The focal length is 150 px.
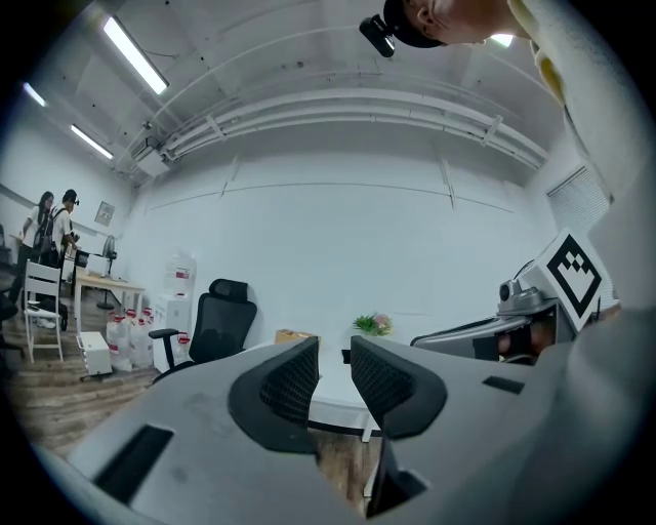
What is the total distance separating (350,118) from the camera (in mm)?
1144

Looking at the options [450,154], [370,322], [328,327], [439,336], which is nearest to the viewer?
[439,336]

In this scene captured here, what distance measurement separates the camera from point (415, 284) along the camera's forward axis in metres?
1.06

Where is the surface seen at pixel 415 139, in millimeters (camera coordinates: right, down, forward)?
(988, -1433, 1403)

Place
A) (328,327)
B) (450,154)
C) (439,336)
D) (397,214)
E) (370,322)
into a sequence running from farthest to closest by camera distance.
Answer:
(450,154)
(397,214)
(328,327)
(370,322)
(439,336)

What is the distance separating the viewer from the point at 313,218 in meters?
1.28

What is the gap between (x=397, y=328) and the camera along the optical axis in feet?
3.30

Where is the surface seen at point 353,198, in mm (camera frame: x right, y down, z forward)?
(191, -554, 1285)

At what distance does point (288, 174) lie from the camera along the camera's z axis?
144.6 centimetres

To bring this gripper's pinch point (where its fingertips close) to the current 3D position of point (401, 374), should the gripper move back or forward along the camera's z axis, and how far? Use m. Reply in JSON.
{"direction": "back", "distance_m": 0.054}

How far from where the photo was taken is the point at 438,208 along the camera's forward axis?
1.17 m

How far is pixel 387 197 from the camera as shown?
1.25 meters

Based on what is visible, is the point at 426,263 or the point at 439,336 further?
the point at 426,263

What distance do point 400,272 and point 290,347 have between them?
1137 millimetres

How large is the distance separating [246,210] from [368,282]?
134.1cm

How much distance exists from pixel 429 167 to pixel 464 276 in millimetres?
1121

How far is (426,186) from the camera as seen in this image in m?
1.24

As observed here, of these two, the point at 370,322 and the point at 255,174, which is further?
the point at 255,174

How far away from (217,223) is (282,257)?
930mm

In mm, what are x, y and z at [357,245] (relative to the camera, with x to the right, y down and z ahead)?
(201, -127, 1183)

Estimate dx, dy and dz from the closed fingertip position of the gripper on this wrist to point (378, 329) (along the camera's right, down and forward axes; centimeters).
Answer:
(29.0, 37.2, 79.5)

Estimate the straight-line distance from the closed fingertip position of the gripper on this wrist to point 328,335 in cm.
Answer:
105.9

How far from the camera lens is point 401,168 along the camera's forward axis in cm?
131.3

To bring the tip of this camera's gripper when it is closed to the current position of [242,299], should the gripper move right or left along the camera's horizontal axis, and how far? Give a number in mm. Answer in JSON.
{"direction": "left", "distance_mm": 714}

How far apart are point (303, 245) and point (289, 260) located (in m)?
0.17

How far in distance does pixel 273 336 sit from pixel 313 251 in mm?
741

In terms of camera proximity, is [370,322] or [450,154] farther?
[450,154]
